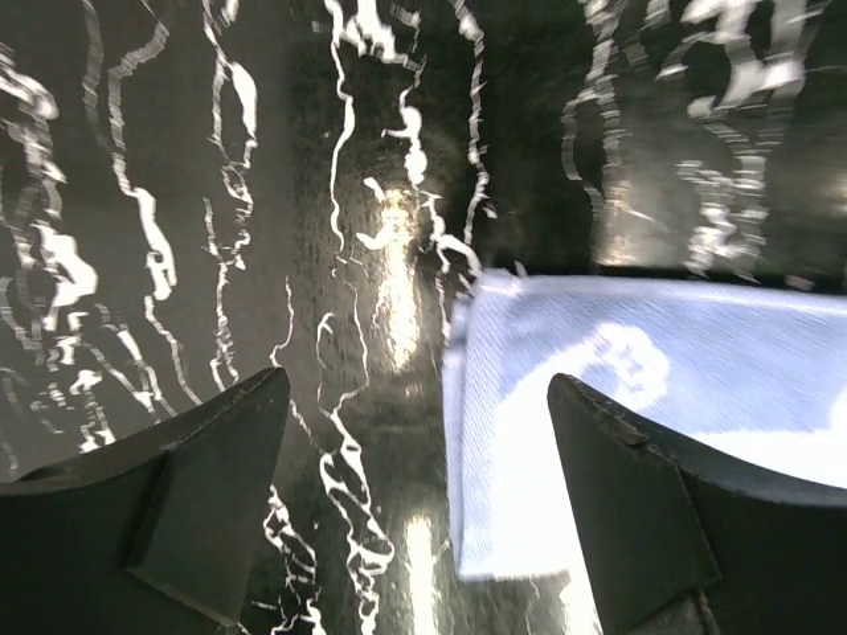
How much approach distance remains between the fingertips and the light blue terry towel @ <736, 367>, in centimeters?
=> about 2.9 centimeters
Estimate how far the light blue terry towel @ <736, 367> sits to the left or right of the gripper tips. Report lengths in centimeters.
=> right by 11.7 centimeters
